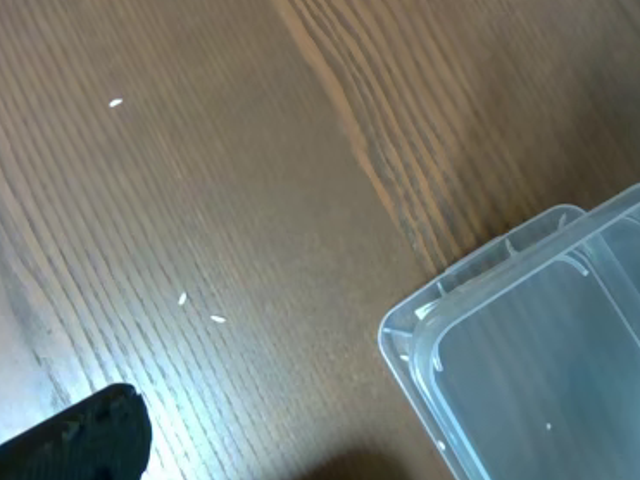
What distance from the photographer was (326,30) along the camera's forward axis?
325mm

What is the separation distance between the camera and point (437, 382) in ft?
0.988

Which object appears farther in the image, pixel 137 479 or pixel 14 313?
pixel 14 313

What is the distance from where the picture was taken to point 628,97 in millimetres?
321

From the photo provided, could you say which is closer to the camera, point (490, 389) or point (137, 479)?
point (137, 479)

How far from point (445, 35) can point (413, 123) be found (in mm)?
60

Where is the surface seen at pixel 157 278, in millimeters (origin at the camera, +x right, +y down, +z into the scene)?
(-83, 20, 311)

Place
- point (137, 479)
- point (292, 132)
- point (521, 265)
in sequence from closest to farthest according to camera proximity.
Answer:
1. point (137, 479)
2. point (521, 265)
3. point (292, 132)

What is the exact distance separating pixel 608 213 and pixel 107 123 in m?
0.259

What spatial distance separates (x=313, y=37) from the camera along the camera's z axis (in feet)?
1.066

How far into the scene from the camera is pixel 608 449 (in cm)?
29.7

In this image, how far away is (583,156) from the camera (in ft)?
1.040

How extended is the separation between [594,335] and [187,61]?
278 millimetres

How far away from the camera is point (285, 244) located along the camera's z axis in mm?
313

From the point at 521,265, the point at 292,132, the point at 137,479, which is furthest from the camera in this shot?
the point at 292,132

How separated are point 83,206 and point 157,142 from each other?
0.051 meters

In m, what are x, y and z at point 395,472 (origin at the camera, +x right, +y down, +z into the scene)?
(0.041, 0.123, 0.300)

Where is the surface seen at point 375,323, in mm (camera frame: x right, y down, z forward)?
(31, 45, 308)

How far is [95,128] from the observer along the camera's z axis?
1.050ft

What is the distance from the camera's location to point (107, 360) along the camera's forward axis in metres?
0.307

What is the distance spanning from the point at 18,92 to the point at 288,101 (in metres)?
0.144

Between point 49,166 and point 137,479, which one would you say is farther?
point 49,166

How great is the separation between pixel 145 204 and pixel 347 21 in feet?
0.506
